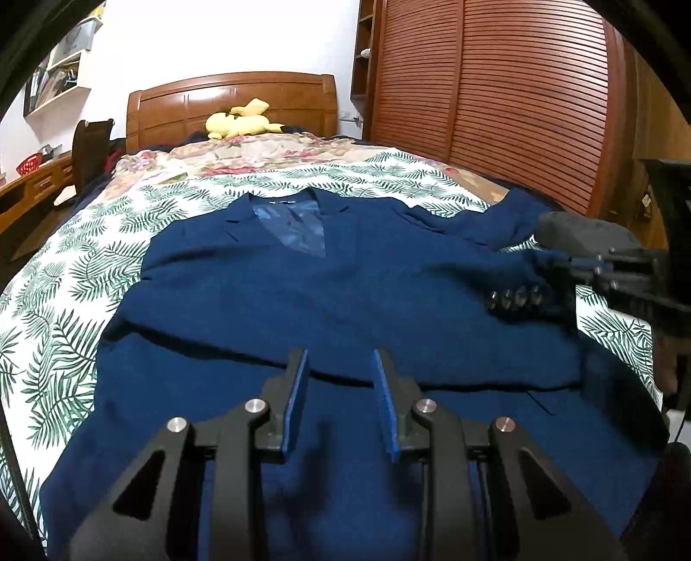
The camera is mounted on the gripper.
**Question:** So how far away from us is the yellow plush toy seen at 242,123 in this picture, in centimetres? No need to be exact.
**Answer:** Approximately 125 centimetres

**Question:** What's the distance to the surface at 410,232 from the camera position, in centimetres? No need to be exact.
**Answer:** Approximately 38 centimetres

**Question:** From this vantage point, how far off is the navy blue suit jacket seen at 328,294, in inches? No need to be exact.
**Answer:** Approximately 10 inches

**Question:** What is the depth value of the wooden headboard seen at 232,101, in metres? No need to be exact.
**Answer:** Approximately 1.28 metres

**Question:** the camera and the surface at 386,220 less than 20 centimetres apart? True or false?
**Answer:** False

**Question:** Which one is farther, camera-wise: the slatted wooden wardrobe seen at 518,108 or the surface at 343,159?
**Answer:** The surface at 343,159

